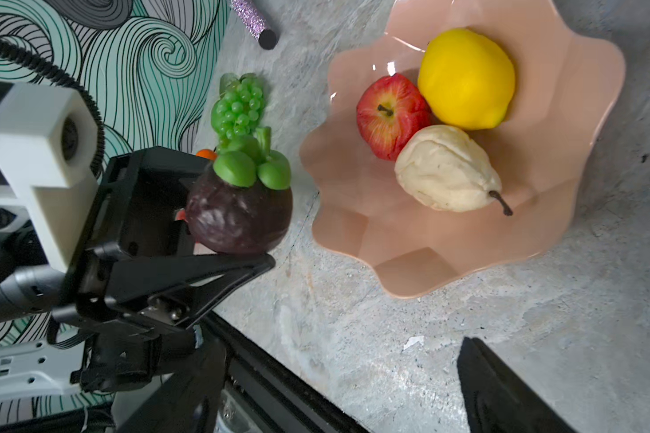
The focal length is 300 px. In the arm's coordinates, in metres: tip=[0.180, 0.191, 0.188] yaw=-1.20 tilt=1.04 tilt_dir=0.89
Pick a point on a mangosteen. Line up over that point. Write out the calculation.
Mangosteen: at (240, 213)
Going straight down, the gripper lands at: (494, 327)
Error right in the picture ≈ -0.064 m
Error up in the picture ≈ 0.056 m
Picture right, in the arm's axes = (cos(yaw), sin(yaw)) = (cos(-1.20), sin(-1.20)) = (0.362, -0.932)
Picture up, in the arm's axes = (-sin(yaw), cos(yaw)) = (0.932, 0.362)
Move = error right × picture right + error up × picture up = -0.064 × (0.362, -0.932) + 0.056 × (0.932, 0.362) = (0.029, 0.080) m
Target = tip + move = (0.180, 0.191) + (0.029, 0.080) = (0.209, 0.271) m
Length of the move = √(0.029² + 0.080²) = 0.085 m
Lined up before moving (within 0.02 m)? 0.085 ≥ 0.02, so no
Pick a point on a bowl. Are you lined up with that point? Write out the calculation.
Bowl: at (569, 107)
Going straight down, the gripper lands at: (494, 327)
Error right in the picture ≈ 0.080 m
Error up in the picture ≈ 0.122 m
Picture right, in the arm's axes = (cos(yaw), sin(yaw)) = (cos(-1.20), sin(-1.20)) = (0.362, -0.932)
Picture up, in the arm's axes = (-sin(yaw), cos(yaw)) = (0.932, 0.362)
Move = error right × picture right + error up × picture up = 0.080 × (0.362, -0.932) + 0.122 × (0.932, 0.362) = (0.143, -0.030) m
Target = tip + move = (0.180, 0.191) + (0.143, -0.030) = (0.323, 0.161) m
Length of the move = √(0.143² + (-0.030)²) = 0.146 m
Lined up (within 0.02 m)? 0.146 ≥ 0.02, so no
